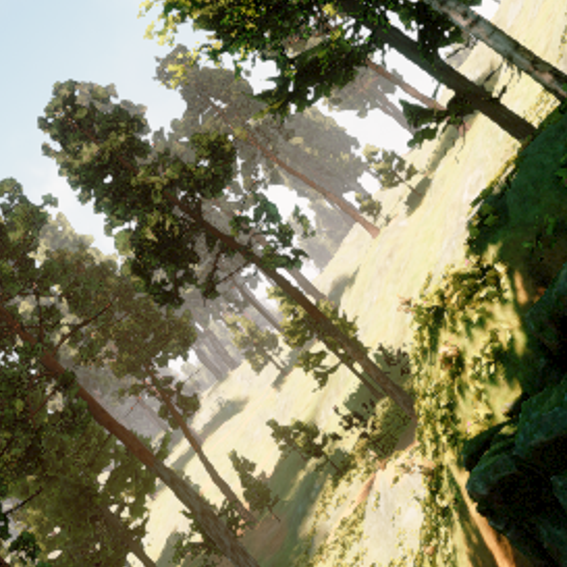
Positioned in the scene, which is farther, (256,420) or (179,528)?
(256,420)

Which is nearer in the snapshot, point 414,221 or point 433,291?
point 433,291

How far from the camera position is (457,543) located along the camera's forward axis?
1621 cm

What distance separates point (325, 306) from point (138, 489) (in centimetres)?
1670

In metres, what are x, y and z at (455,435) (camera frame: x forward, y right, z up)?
(14.85, 3.32, -2.83)

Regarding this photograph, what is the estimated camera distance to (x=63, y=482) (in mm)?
40232

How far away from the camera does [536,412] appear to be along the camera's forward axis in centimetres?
1019

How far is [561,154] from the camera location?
39.9 ft

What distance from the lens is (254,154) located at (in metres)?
65.9

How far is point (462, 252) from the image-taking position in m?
14.1

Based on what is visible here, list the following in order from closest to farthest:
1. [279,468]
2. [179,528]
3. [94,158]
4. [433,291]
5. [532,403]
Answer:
[532,403], [433,291], [94,158], [279,468], [179,528]

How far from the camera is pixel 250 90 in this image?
69.7m

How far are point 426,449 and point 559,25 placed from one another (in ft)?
93.5

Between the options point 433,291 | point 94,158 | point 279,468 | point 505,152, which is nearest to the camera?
point 433,291

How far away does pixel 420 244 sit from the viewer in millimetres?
47970

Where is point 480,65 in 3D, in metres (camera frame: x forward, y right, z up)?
(61.78, 17.93, 20.55)

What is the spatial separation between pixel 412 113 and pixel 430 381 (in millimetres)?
16223

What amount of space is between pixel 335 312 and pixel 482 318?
90.4 ft

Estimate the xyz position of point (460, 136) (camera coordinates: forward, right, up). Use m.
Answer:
(56.75, 14.43, 12.78)

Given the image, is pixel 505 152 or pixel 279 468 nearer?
pixel 505 152

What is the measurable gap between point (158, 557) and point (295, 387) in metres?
21.7

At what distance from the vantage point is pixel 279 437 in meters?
49.1

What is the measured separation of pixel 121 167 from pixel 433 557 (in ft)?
71.3
